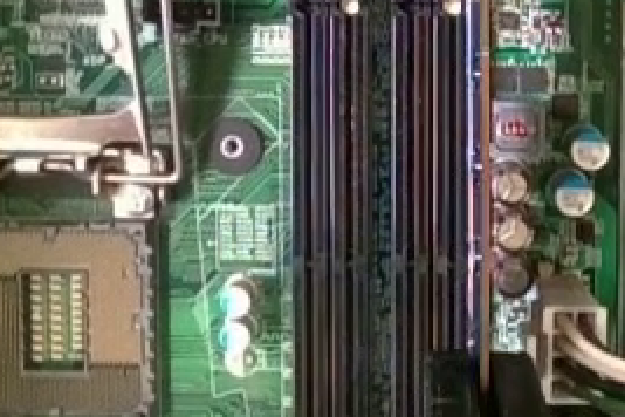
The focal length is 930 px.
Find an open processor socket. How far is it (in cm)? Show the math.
Location: (52, 310)
Opposite edges: (56, 228), (56, 415)
Span in pixels = 415 − 228 = 187 px
Physical span ≈ 4.0 cm
Depth = focal length × physical span ÷ span in pixels = 930 × 4.0 ÷ 187 = 19.9 cm
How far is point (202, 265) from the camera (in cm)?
19.5
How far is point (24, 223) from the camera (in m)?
0.19
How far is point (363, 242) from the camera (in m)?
0.19
